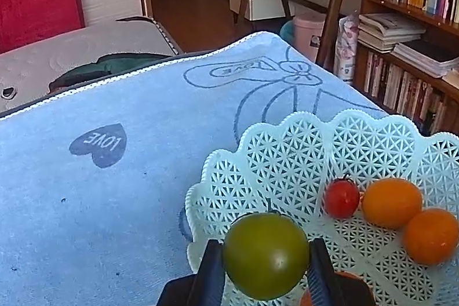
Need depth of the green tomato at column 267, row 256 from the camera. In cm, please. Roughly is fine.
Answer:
11 centimeters
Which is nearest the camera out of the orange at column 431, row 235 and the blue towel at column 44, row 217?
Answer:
the orange
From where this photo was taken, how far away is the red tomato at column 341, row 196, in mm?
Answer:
241 millimeters
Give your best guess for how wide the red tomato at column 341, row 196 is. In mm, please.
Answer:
25 millimeters
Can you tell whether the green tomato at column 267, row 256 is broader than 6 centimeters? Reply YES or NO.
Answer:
NO
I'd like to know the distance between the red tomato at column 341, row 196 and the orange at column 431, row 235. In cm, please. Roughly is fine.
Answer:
7 centimeters
